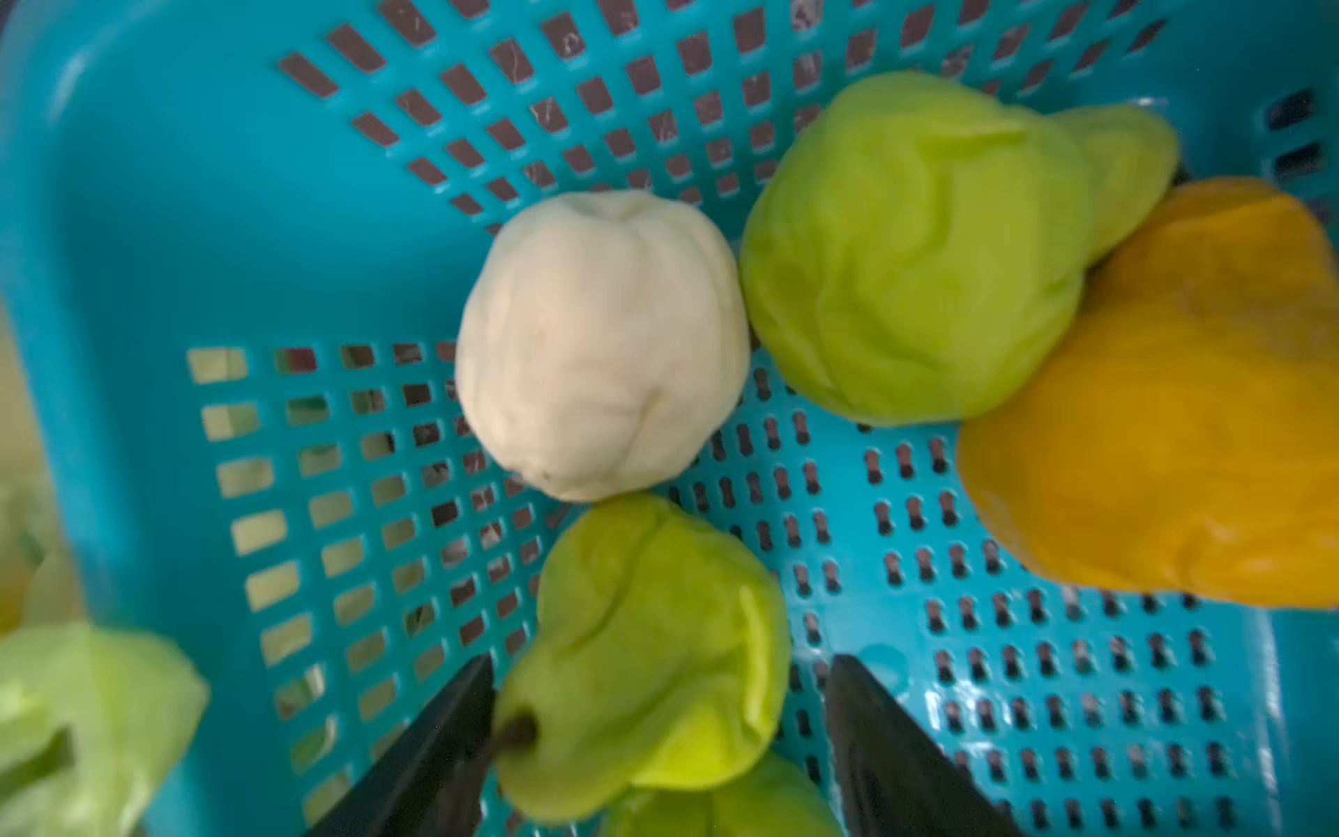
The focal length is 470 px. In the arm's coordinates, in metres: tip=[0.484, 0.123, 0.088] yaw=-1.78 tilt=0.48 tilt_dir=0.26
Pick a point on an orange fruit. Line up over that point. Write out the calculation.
Orange fruit: pixel (1174, 405)
Where the gripper would land: (661, 680)
Error right in the image ≈ 0.085 m
Error up in the image ≈ 0.054 m
Image right, in the arm's axes = (cos(yaw), sin(yaw)) = (cos(-1.78), sin(-1.78)) = (-0.208, -0.978)
Image up, in the arm's axes = (-sin(yaw), cos(yaw)) = (0.978, -0.208)
Move = error right × image right + error up × image up = 0.085 × (-0.208, -0.978) + 0.054 × (0.978, -0.208) = (0.035, -0.094) m
Target = tip + move = (0.484, 0.123) + (0.035, -0.094) = (0.519, 0.029) m
Distance to move = √(0.035² + (-0.094)²) = 0.100 m
Already lined up (within 0.02 m)? 0.100 ≥ 0.02, so no
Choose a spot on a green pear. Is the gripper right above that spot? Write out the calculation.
Green pear: pixel (644, 623)
Where the gripper would land: (661, 680)
Error right in the image ≈ -0.005 m
Error up in the image ≈ 0.009 m
Image right, in the arm's axes = (cos(yaw), sin(yaw)) = (cos(-1.78), sin(-1.78)) = (-0.208, -0.978)
Image up, in the arm's axes = (-sin(yaw), cos(yaw)) = (0.978, -0.208)
Move = error right × image right + error up × image up = -0.005 × (-0.208, -0.978) + 0.009 × (0.978, -0.208) = (0.010, 0.003) m
Target = tip + move = (0.484, 0.123) + (0.010, 0.003) = (0.494, 0.126) m
Distance to move = √(0.010² + 0.003²) = 0.010 m
Lined up (within 0.02 m)? 0.010 < 0.02, so yes
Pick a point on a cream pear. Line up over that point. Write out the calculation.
Cream pear: pixel (601, 347)
Where the gripper would land: (661, 680)
Error right in the image ≈ -0.011 m
Error up in the image ≈ 0.062 m
Image right, in the arm's axes = (cos(yaw), sin(yaw)) = (cos(-1.78), sin(-1.78)) = (-0.208, -0.978)
Image up, in the arm's axes = (-sin(yaw), cos(yaw)) = (0.978, -0.208)
Move = error right × image right + error up × image up = -0.011 × (-0.208, -0.978) + 0.062 × (0.978, -0.208) = (0.063, -0.002) m
Target = tip + move = (0.484, 0.123) + (0.063, -0.002) = (0.547, 0.121) m
Distance to move = √(0.063² + (-0.002)²) = 0.063 m
Already lined up (within 0.02 m)? 0.063 ≥ 0.02, so no
